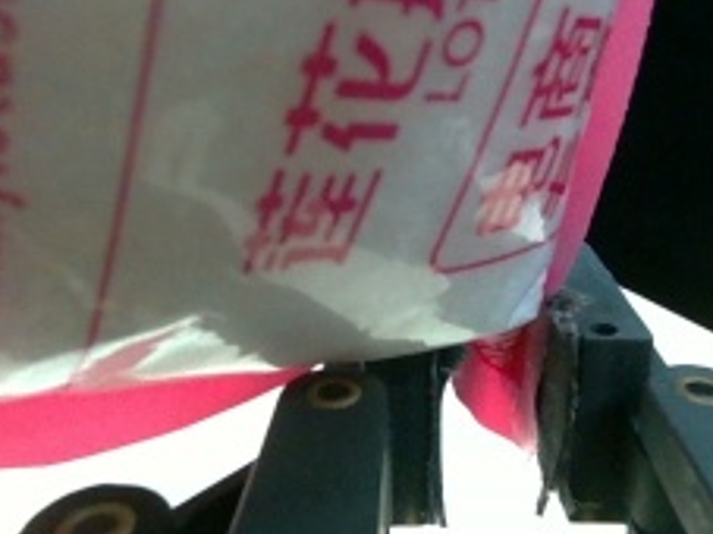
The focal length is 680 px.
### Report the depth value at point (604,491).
around 7.9 cm

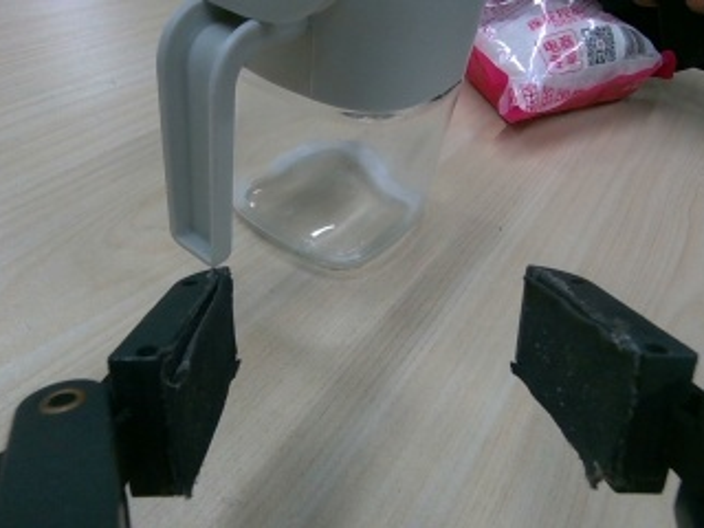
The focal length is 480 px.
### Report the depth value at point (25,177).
around 20.1 cm

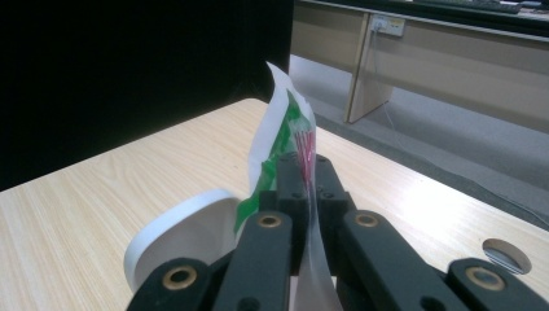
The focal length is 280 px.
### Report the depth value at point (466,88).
around 144.3 cm

